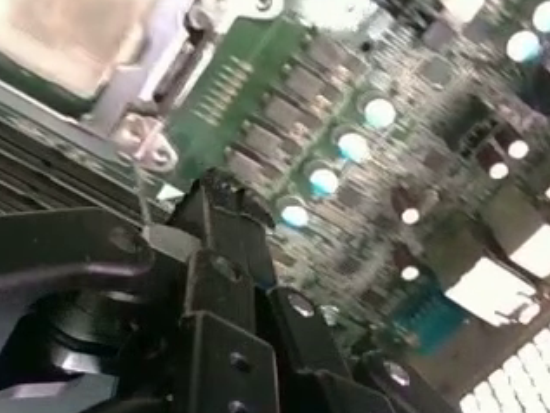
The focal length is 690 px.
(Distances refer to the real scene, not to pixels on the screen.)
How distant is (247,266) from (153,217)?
10.0cm

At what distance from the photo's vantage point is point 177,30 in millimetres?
192

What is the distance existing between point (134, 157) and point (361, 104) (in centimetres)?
6.9

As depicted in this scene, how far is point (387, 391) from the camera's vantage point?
112 mm

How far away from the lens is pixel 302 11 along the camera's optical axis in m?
0.198

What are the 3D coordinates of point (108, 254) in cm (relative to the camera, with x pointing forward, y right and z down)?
(10.3, -2.5, 0.7)

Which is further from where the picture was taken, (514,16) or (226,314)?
(514,16)

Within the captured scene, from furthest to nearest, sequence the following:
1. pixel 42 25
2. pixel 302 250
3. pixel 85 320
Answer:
pixel 302 250 → pixel 42 25 → pixel 85 320

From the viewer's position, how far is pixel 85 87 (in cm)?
19.5

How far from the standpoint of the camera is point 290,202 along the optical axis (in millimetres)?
222

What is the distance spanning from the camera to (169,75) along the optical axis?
19.9cm

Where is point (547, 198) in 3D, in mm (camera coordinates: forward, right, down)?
(217, 79, -2)

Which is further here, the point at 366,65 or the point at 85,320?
the point at 366,65

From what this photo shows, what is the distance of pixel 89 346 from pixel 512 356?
15.5 centimetres

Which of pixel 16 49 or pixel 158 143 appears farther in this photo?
pixel 158 143

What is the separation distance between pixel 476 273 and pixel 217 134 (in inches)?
3.42

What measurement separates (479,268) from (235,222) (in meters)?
0.095

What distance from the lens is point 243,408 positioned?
0.271 feet

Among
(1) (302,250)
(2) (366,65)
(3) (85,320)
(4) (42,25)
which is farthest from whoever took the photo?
(1) (302,250)

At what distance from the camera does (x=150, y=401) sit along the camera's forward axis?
8.4cm

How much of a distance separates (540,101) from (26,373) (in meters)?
0.166

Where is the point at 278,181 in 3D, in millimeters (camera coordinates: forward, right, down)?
(223, 1, -8)

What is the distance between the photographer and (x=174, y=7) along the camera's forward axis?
0.188m
